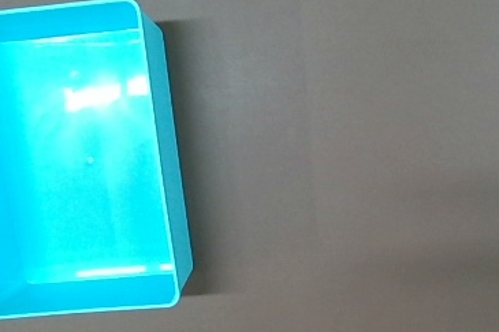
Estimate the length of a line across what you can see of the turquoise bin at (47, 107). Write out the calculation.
Real span ≈ 32.4 cm
Edges: (31, 9), (71, 312)
Apparent span = √((71 − 31)² + (312 − 9)²) = 306 px
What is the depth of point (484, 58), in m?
0.62
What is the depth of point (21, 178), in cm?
65.6
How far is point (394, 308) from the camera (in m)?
0.68
